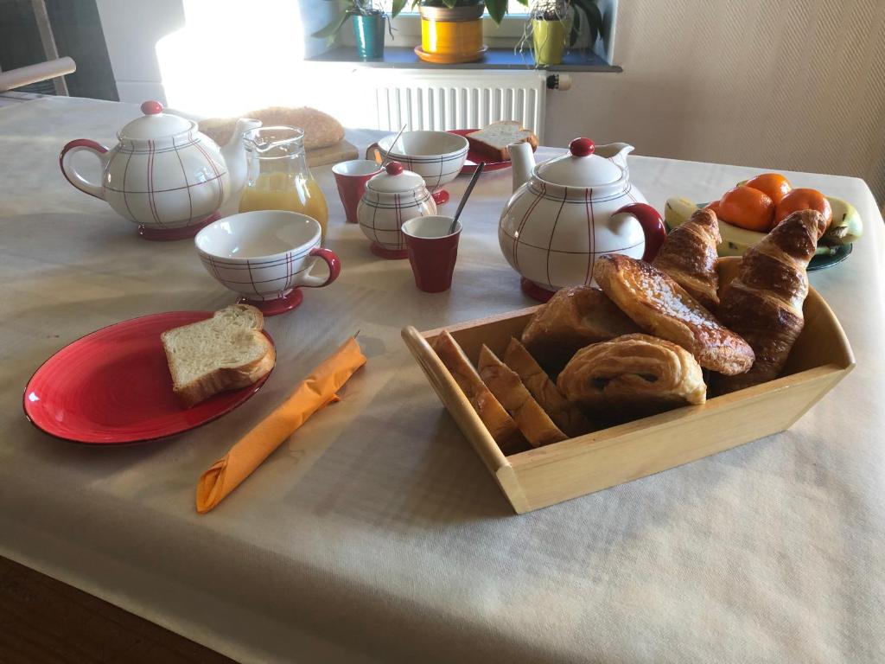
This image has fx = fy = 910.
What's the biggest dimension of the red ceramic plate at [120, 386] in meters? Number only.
0.207
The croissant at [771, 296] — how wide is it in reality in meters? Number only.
0.058
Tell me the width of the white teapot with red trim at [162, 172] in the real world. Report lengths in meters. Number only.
0.206
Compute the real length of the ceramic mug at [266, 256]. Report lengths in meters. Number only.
0.146
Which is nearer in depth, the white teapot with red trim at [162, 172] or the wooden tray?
wooden tray
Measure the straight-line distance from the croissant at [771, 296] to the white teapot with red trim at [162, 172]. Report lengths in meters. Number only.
0.658
